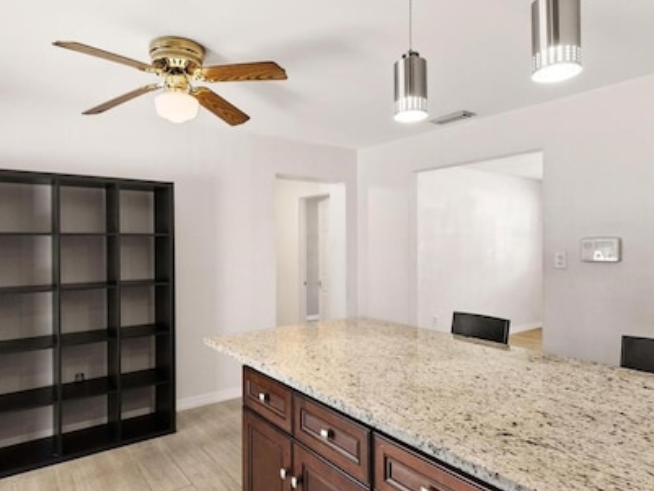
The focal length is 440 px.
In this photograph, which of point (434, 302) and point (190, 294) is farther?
point (434, 302)

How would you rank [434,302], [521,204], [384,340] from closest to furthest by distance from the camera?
1. [384,340]
2. [434,302]
3. [521,204]

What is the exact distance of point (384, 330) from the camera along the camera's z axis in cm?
232

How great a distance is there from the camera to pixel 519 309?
711 centimetres

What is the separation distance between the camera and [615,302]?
3087mm

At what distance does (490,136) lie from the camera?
12.4 ft

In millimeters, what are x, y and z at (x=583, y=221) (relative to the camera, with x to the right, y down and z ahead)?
(1828, -173, 3248)

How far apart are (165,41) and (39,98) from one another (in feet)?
4.87

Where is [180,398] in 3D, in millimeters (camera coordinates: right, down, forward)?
(-1253, 1305, 3642)

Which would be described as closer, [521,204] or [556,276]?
[556,276]

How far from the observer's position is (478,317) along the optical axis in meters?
2.44

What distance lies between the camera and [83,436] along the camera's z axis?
3.02 m

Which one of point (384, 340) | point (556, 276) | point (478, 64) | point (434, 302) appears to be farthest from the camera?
point (434, 302)

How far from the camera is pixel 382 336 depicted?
216 centimetres

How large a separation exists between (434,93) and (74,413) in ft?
11.6

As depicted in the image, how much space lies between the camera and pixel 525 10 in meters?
2.07

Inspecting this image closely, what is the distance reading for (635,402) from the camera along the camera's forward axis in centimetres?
131

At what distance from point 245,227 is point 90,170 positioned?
139 cm

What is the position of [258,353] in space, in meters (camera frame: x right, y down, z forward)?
(-0.29, 0.45, 1.79)

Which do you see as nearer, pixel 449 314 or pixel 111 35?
pixel 111 35

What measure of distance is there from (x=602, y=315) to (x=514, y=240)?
406 centimetres

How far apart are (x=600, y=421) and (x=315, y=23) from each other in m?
1.96

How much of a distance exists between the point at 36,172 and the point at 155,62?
4.43 ft
